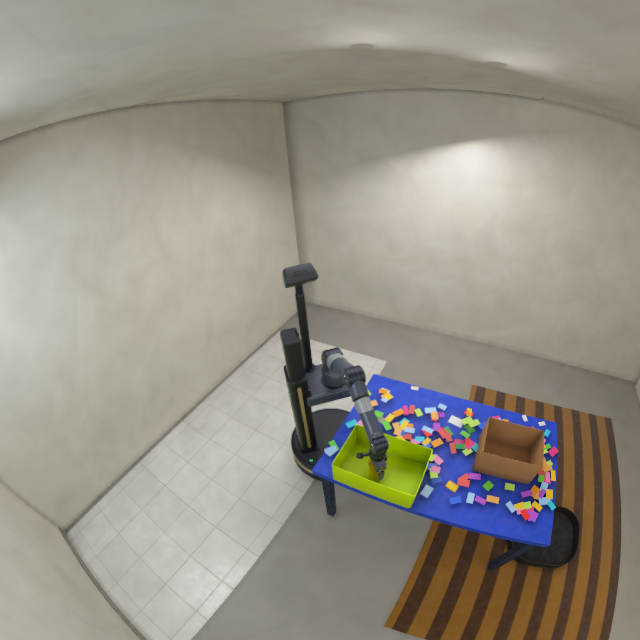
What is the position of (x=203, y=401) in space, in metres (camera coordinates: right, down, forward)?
(-1.168, 0.817, 2.865)

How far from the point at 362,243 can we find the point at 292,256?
0.901 metres

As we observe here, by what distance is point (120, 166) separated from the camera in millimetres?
1647

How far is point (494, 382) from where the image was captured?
9.019 feet

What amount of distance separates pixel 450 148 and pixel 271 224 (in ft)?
6.720

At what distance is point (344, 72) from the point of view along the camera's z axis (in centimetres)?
170.4

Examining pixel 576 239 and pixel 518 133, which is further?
pixel 576 239

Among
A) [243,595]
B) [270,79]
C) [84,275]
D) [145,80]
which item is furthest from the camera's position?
[270,79]

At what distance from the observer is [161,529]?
67.65 inches

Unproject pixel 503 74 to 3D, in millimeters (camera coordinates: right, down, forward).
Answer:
(1191, -1593, 1291)

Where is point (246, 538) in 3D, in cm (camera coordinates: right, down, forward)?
(-50.8, 150.9, 171.5)

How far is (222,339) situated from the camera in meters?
3.024

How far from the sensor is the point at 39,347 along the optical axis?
141.3cm

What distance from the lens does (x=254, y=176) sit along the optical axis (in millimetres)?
2851

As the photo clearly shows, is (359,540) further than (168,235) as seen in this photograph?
No

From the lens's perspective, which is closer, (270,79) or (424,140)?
(270,79)

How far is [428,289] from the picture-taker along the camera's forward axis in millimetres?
3326

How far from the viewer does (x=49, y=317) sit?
145.6 cm

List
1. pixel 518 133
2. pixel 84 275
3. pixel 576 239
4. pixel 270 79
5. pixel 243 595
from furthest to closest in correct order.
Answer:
pixel 576 239, pixel 518 133, pixel 270 79, pixel 84 275, pixel 243 595

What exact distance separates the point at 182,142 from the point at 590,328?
14.241 ft

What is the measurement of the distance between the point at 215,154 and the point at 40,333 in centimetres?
201.7

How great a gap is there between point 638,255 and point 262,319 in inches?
165.70

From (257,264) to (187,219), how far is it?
1055 mm
